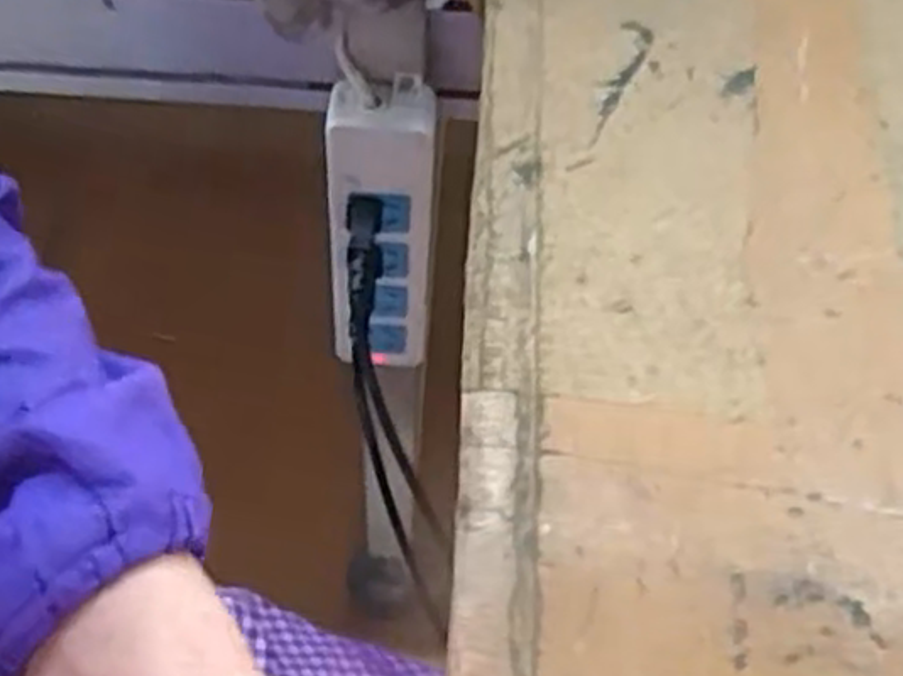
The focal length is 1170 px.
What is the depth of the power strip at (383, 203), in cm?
67.9
